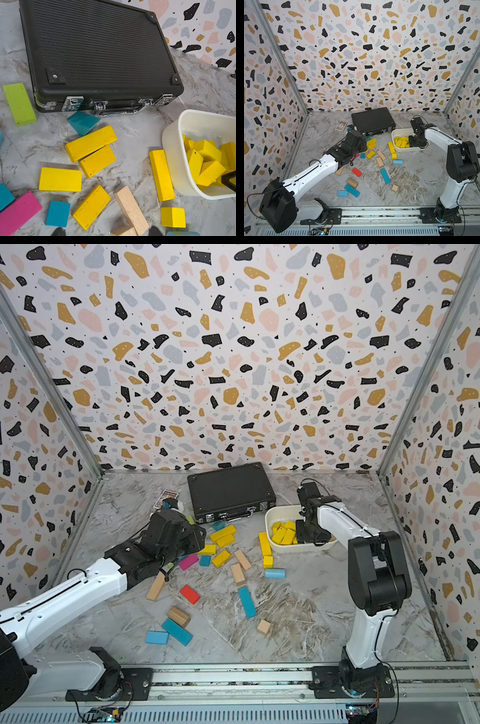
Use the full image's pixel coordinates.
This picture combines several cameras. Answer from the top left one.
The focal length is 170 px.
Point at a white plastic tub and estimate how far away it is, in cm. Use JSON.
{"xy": [172, 144], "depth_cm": 32.8}
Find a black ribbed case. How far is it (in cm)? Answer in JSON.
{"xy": [99, 50], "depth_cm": 29.4}
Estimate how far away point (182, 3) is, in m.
0.43
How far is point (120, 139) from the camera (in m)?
0.33
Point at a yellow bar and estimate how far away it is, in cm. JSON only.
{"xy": [91, 207], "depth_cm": 25.6}
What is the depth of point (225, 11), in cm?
45.1
